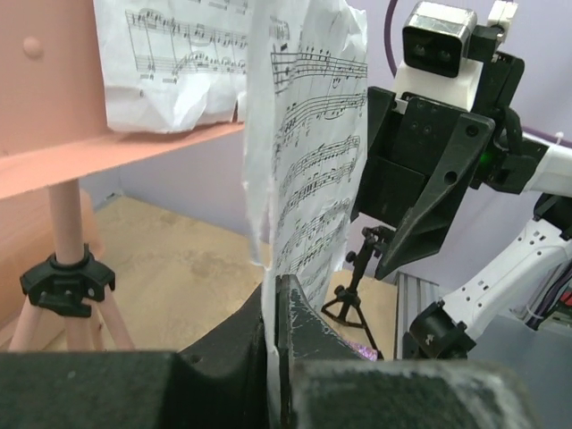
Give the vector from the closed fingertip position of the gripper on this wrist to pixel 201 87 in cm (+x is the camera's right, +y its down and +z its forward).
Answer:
(-5.0, -10.5, 9.1)

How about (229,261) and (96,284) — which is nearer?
(96,284)

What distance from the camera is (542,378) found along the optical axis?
0.69m

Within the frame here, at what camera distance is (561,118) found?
0.66 meters

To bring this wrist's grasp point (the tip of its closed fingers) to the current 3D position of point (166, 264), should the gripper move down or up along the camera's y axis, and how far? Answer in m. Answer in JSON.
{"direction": "down", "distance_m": 0.075}

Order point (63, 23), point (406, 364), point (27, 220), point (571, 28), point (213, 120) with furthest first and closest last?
1. point (571, 28)
2. point (27, 220)
3. point (213, 120)
4. point (63, 23)
5. point (406, 364)

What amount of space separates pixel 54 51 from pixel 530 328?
95.6cm

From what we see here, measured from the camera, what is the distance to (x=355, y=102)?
15.1cm

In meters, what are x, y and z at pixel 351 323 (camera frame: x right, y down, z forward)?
(0.122, 0.200, 0.702)

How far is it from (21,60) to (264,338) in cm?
17.4

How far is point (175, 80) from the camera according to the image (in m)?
0.22

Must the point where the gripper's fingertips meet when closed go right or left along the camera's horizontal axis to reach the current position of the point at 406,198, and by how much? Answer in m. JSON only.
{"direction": "right", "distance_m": 0.094}

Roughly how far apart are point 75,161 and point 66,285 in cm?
13.6

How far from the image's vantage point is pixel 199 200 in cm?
94.9

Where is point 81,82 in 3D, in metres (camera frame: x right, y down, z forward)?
(-0.106, -0.068, 0.202)

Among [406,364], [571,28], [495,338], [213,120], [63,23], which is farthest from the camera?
[495,338]

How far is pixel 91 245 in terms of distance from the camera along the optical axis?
0.58 metres

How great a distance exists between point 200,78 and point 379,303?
672 millimetres

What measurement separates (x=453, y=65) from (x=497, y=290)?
0.39 m

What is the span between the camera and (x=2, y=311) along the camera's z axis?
45.2 centimetres

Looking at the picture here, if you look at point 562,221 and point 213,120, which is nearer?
point 213,120

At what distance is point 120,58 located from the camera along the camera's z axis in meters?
0.19

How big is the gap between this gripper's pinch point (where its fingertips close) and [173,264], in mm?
679

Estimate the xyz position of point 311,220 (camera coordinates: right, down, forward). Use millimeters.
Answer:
(10, 2, 142)

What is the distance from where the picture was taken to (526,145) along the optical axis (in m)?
0.36

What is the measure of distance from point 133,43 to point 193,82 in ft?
0.14

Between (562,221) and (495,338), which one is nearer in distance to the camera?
(562,221)
